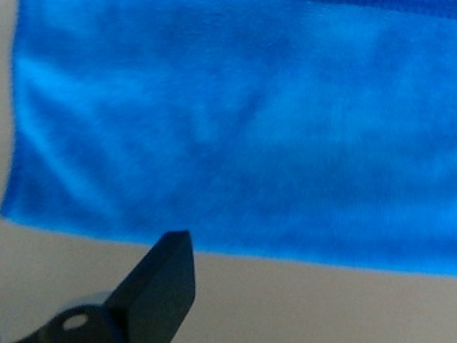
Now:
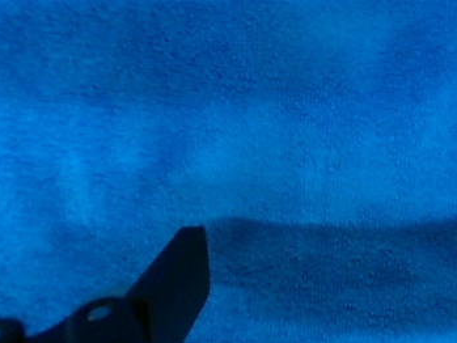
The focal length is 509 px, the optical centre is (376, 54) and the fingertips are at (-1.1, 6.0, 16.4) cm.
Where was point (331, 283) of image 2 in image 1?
[347, 175]
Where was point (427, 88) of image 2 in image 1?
[399, 63]
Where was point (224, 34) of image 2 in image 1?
[286, 34]
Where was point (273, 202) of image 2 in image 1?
[313, 128]
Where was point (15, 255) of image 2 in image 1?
[169, 159]
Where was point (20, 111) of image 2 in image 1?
[172, 78]
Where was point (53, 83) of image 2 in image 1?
[189, 62]
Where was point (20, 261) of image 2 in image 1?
[172, 162]
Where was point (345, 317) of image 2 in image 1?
[355, 194]
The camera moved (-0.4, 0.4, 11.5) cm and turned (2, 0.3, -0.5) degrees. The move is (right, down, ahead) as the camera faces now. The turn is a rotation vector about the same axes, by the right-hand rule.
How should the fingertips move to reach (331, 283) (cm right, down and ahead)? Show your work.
Match in image 1: (347, 175)
Lens distortion: small
Corrected for the turn = (347, 175) rotated by (-2, -0.3, 0.5) degrees = (343, 194)
Disparity in y = 194 - 283 = -89 px
Pixels from centre = 194 - 54 = 140 px
Depth = (focal length · move down - pixels from centre · move ahead) / disparity = (509 · 0.4 - 140 · 11.5) / (-89) = (203.6 - 1610) / (-89) = -1406.4 / (-89) = 15.8 cm
Right of the camera = (x - centre x) · depth / focal length = (331 - 376) · 15.8 / 509 = -1.4 cm
Down from the camera = (y - centre y) · depth / focal length = (283 - 54) · 15.8 / 509 = 7.1 cm
Offset = (right, down, depth) - fingertips = (-1.4, 7.1, 15.8) - (-1.1, 6.0, 16.4) = (-0.3, 1.1, -0.6) cm
Between the fingers? maybe
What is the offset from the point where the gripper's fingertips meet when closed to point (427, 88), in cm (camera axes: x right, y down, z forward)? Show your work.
Match in image 1: (399, 63)
Lens distortion: small
Corrected for the turn = (399, 63) rotated by (-2, -0.3, 0.5) degrees = (396, 81)
Disparity in x = 396 - 427 = -31 px
Pixels from centre = 396 - 376 = 20 px
Depth = (focal length · move right - pixels from centre · move ahead) / disparity = (509 · (-0.4) - 20 · 11.5) / (-31) = (-203.6 - 230) / (-31) = -433.6 / (-31) = 14.0 cm
Right of the camera = (x - centre x) · depth / focal length = (427 - 376) · 14.0 / 509 = 1.4 cm
Down from the camera = (y - centre y) · depth / focal length = (88 - 54) · 14.0 / 509 = 0.9 cm
Offset = (right, down, depth) - fingertips = (1.4, 0.9, 14.0) - (-1.1, 6.0, 16.4) = (2.5, -5.1, -2.4) cm
Between the fingers? no
